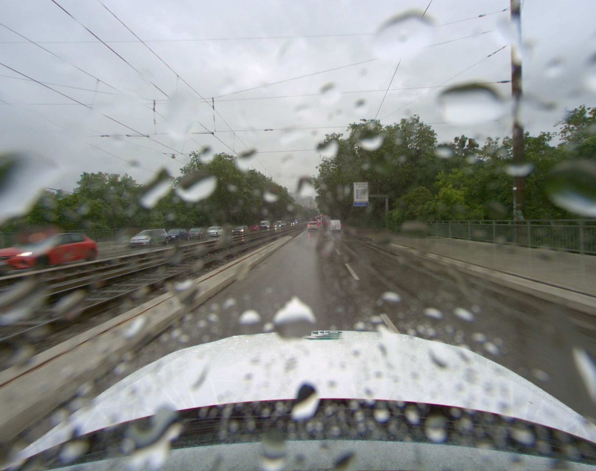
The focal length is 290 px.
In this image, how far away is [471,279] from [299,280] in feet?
14.3

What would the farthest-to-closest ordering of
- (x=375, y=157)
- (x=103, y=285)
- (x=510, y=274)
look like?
(x=375, y=157), (x=103, y=285), (x=510, y=274)

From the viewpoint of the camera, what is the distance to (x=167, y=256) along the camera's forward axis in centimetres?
1367

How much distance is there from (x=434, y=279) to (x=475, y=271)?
55.0 inches

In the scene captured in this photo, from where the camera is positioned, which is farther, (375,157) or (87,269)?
(375,157)

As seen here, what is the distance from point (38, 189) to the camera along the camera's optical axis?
105 feet

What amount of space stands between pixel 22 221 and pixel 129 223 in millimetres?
49484

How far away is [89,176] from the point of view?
71.0m

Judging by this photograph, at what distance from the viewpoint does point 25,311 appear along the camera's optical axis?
5.47 meters

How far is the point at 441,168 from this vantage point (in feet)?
97.2

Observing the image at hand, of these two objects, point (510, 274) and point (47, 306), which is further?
point (510, 274)

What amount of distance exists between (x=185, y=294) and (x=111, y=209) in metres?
76.1

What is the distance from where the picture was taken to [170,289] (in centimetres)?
665

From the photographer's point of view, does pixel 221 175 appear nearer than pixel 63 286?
No

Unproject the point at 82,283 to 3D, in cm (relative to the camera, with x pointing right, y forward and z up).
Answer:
(-529, 769, -115)

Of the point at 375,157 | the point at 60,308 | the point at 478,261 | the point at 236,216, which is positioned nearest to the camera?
the point at 60,308

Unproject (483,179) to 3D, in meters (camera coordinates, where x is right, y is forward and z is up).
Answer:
(15.72, 23.82, 4.68)

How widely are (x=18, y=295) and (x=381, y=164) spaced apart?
37.6 metres

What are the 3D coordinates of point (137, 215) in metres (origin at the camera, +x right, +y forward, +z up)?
(-40.05, 76.39, 5.00)

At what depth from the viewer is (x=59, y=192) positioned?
33.4m

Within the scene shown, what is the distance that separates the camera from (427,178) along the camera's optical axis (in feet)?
102

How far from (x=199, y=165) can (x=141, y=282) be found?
54.6m

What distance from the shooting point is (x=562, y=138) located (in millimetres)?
25902
